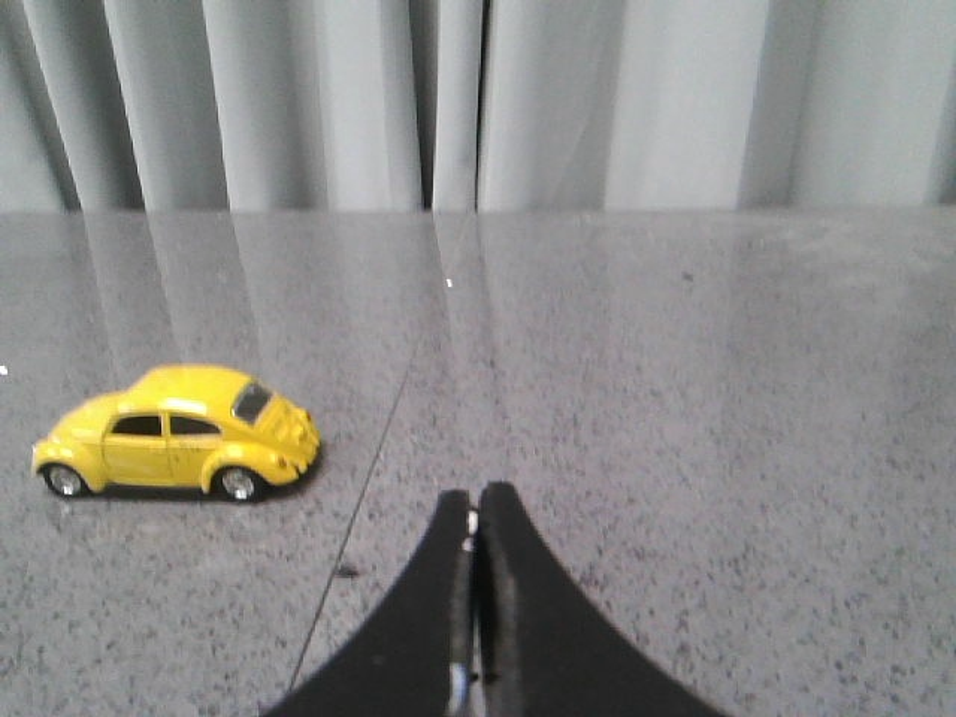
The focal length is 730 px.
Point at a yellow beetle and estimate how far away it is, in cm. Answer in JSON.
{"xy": [190, 426], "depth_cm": 27.5}
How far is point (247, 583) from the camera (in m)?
0.242
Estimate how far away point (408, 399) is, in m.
0.352
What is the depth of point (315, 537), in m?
0.262
